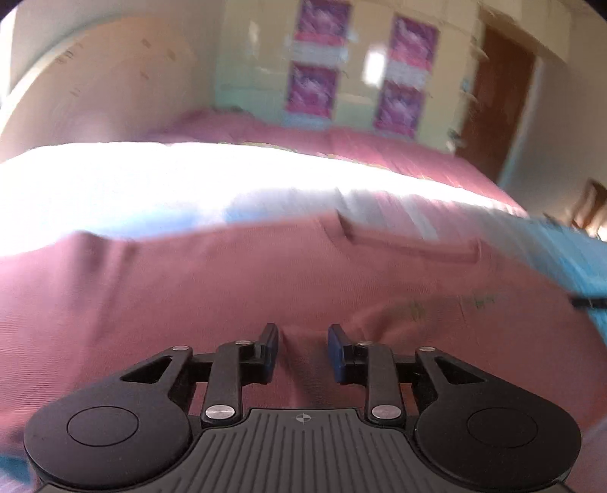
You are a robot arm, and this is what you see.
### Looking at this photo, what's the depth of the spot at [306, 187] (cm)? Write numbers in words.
thirty-three centimetres

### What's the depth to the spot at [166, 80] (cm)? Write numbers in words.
one hundred eleven centimetres

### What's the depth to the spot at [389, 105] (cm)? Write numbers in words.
two hundred twelve centimetres

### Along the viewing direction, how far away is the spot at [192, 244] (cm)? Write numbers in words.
twenty-one centimetres

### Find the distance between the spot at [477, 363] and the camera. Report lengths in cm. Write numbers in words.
seventeen centimetres

